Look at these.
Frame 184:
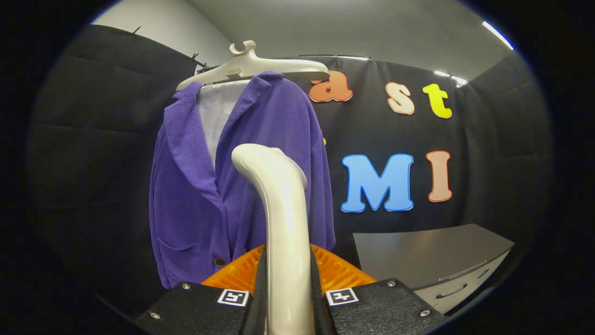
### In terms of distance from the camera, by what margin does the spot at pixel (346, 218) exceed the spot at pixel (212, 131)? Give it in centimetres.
Approximately 48.9 centimeters.

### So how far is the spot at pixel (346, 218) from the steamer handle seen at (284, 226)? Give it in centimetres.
About 74.9 centimeters, straight-line.

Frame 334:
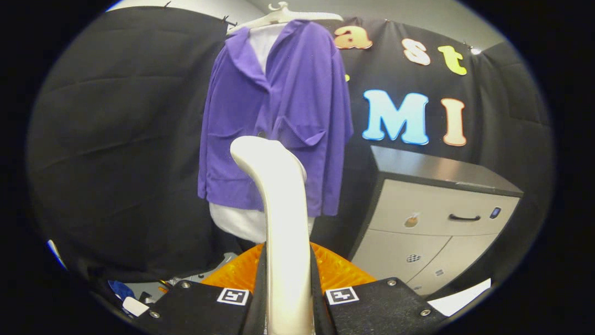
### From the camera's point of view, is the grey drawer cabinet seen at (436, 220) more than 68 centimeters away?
No

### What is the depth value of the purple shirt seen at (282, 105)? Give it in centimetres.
Somewhere near 36.4 centimeters.

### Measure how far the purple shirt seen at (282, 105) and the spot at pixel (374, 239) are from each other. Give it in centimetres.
It's about 42.3 centimeters.

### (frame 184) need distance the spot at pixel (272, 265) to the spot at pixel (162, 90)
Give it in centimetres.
~111.4 centimeters

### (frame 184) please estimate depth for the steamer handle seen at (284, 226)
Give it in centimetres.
That's 11.8 centimeters.

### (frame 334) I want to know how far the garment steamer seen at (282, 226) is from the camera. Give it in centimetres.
Around 11.5 centimeters.

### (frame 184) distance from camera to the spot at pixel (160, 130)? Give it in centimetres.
30.6 centimeters.

